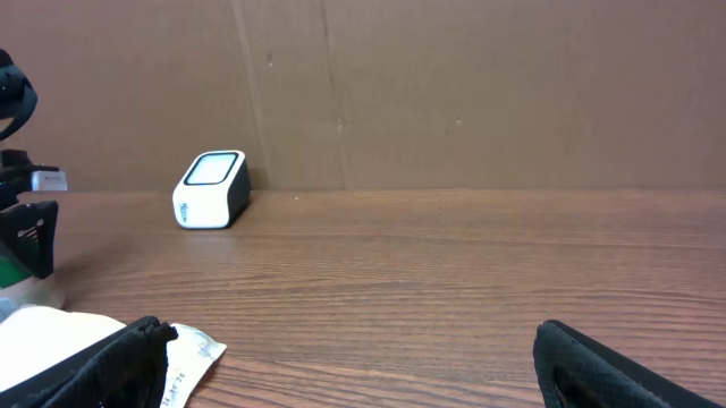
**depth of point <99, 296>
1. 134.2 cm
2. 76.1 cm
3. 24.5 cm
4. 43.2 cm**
4.

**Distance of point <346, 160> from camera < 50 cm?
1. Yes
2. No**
2.

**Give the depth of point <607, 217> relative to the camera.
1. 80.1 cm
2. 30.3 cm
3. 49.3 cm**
3.

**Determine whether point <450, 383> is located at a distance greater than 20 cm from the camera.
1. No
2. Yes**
2.

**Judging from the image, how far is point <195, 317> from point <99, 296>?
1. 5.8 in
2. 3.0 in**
1.

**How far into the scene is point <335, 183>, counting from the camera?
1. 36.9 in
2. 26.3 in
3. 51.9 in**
2.

